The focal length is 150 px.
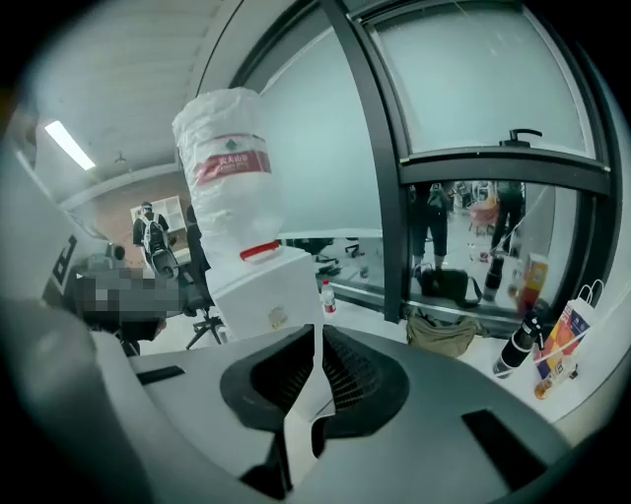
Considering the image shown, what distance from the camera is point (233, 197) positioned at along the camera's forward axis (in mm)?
306

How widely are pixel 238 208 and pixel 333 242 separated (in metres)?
0.75

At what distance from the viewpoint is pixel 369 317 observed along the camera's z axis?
2.390 feet

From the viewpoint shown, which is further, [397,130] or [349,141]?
[349,141]

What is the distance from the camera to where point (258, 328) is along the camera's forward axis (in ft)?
1.12

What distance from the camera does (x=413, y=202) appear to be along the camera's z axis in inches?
20.97

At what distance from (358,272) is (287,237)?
610 millimetres

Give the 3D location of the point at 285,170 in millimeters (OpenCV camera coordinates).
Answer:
(-223, -559, 931)

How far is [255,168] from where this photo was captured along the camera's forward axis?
318 millimetres

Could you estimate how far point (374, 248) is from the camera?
0.82 m

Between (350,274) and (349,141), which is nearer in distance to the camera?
(349,141)

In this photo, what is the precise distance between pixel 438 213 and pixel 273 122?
1.16m

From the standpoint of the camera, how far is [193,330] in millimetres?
1171

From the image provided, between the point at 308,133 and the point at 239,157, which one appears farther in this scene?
the point at 308,133

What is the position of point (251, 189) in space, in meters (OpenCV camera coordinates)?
(-0.157, -0.150, 0.322)

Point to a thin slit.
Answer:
[315,336]

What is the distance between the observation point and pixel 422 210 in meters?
0.53

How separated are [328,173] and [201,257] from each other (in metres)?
1.14
